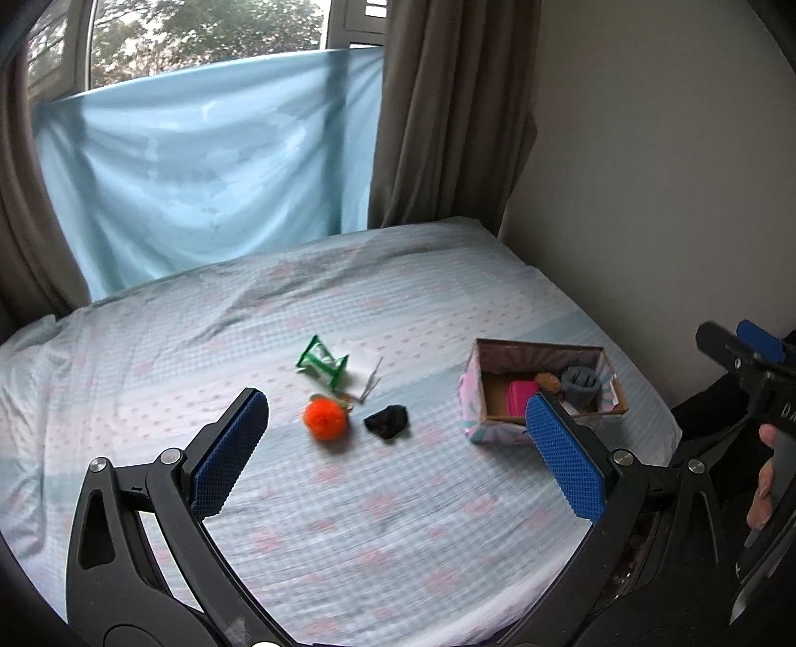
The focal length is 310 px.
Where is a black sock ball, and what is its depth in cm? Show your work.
Pixel: (388, 421)
Edges: (381, 409), (396, 437)
Apparent span = √((396 - 381)² + (437 - 409)²) = 32 px
True span ≈ 5.8 cm
Distance = focal length × true span / apparent span = 310 × 5.8 / 32 = 56.2 cm
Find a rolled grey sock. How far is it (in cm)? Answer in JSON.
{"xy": [578, 385], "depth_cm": 55.9}
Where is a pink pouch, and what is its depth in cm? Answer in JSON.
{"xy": [520, 397], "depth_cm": 55.5}
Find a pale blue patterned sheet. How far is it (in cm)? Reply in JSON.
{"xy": [348, 506], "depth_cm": 42.2}
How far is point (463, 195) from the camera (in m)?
1.10
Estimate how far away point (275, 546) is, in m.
0.35
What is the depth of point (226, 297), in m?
0.71
